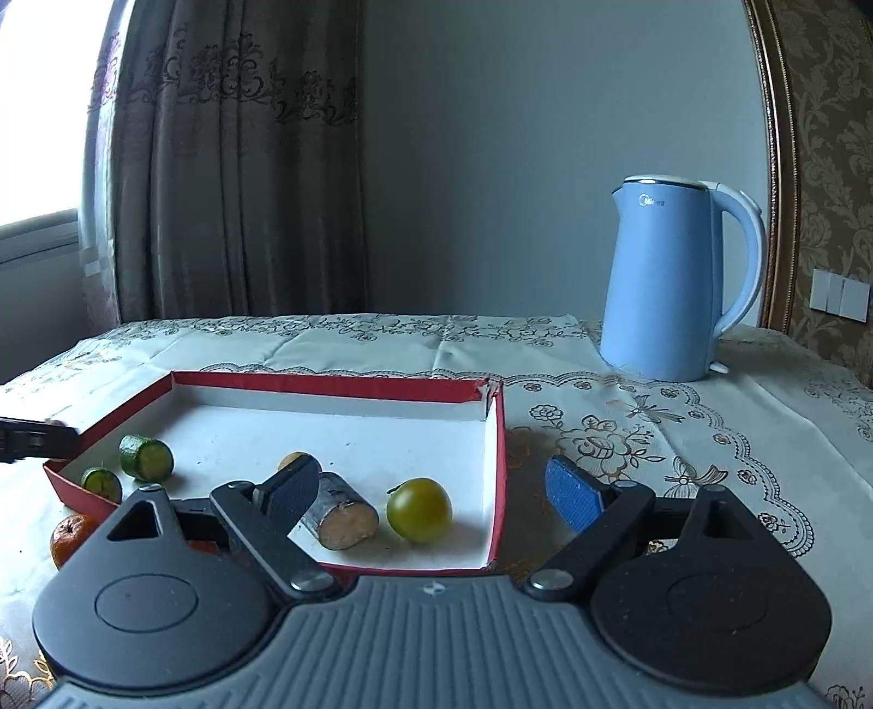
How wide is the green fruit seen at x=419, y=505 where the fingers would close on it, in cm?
3.4cm

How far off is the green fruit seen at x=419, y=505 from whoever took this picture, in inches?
7.9in

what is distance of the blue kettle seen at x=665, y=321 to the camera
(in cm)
39.9cm

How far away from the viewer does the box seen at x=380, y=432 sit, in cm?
31.8cm

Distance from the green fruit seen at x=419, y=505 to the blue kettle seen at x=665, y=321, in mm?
351mm

